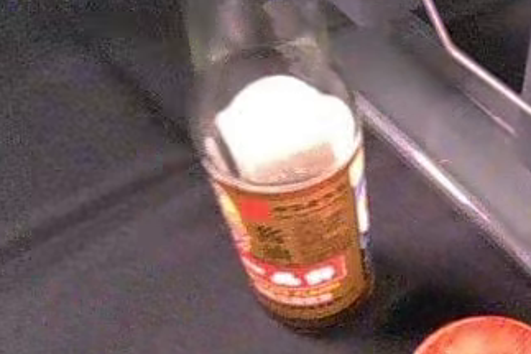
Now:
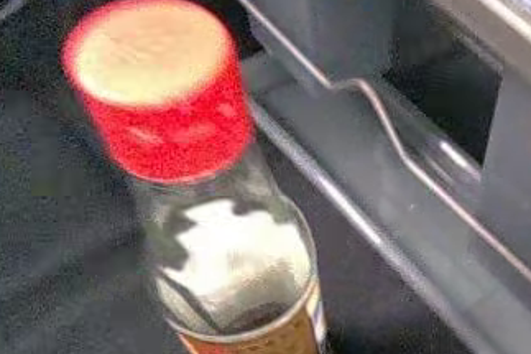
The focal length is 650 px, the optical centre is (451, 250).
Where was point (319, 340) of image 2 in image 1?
[362, 227]
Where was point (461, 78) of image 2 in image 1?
[501, 26]
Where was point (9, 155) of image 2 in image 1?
[62, 92]
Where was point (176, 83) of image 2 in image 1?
out of view
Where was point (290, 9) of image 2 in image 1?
out of view
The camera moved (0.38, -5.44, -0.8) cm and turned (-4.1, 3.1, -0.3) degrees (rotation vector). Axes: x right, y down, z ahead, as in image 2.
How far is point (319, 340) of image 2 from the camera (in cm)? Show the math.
Match in image 1: (362, 227)
Lens distortion: small
With the camera's turn undone = (362, 227) rotated by (4.1, -3.1, 0.3) degrees = (326, 179)
Parallax in y = 179 − 340 = -161 px
Pixels from centre = 179 − 250 = -71 px
Depth = (focal length × move down − pixels from centre × move ahead) / parallax = (650 × (-5.44) − (-71) × (-0.8)) / (-161) = (-3536 − 56.8) / (-161) = -3592.8 / (-161) = 22.3 cm
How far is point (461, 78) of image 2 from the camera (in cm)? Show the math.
Match in image 1: (501, 26)
Lens distortion: small
With the camera's turn undone = (501, 26) rotated by (4.1, -3.1, 0.3) degrees = (468, -27)
Parallax in y = -27 − 78 = -105 px
Pixels from centre = -27 − 250 = -277 px
Depth = (focal length × move down − pixels from centre × move ahead) / parallax = (650 × (-5.44) − (-277) × (-0.8)) / (-105) = (-3536 − 221.6) / (-105) = -3757.6 / (-105) = 35.8 cm
